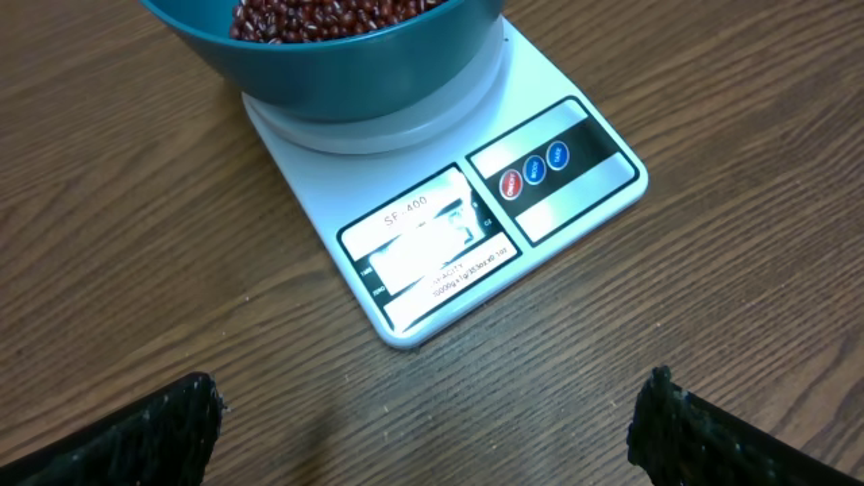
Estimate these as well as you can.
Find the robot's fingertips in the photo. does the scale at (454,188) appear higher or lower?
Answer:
higher
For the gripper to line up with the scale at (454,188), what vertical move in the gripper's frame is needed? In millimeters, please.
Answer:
4 millimetres up
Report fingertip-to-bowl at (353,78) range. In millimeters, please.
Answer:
117 millimetres
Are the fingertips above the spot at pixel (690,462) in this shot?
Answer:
yes
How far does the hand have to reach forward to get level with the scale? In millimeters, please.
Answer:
131 millimetres
